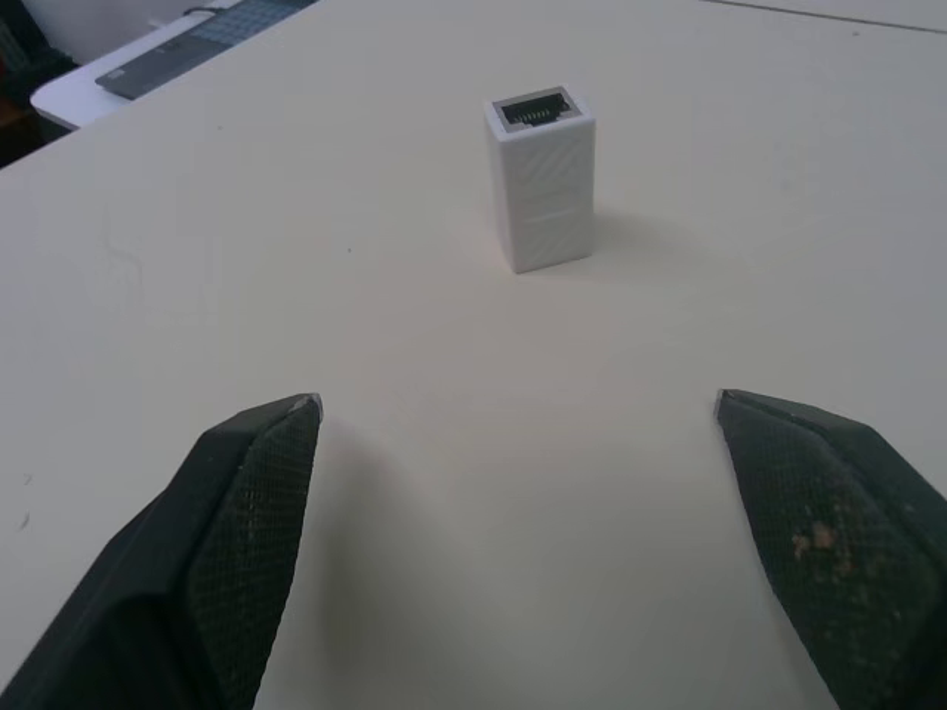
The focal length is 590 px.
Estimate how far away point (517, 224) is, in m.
0.14
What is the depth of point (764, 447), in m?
0.09
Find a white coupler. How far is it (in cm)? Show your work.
Position in the image: (539, 178)
Endpoints: (536, 91), (557, 263)
Size in pixels = √((557 - 536)² + (263 - 91)²) = 173 px
Physical size ≈ 4.1 cm
Distance = focal length × physical size / size in pixels = 590 × 4.1 / 173 = 14.0 cm
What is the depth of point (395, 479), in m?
0.11
